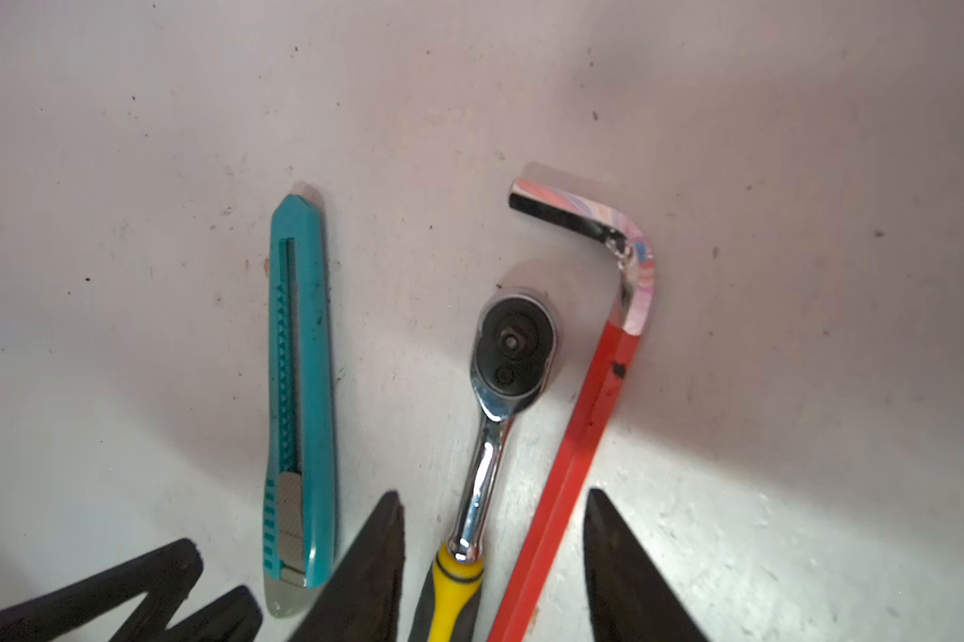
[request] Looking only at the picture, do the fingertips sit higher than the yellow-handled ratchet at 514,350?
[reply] no
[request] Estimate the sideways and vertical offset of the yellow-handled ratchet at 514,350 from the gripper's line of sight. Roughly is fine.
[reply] right by 1 centimetre, up by 1 centimetre
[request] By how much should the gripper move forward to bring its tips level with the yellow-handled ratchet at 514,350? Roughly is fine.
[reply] 4 centimetres
